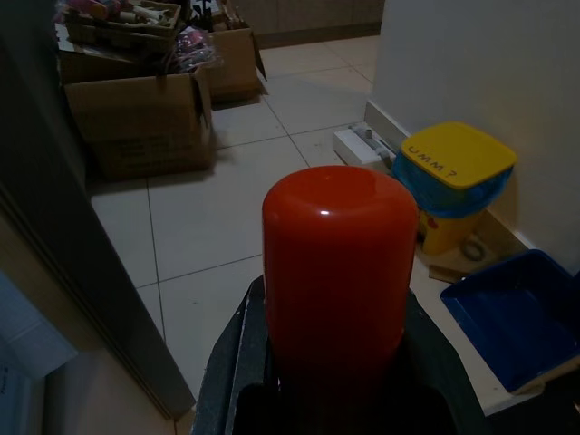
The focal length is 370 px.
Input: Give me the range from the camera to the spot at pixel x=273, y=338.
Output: approx. 6.8 cm
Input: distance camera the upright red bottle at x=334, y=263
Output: approx. 5.8 cm
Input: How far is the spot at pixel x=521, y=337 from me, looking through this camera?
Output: approx. 83.0 cm
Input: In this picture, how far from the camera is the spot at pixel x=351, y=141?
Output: approx. 126.0 cm
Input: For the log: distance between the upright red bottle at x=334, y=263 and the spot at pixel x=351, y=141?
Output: approx. 124.4 cm
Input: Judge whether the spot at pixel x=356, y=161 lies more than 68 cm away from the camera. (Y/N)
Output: Y
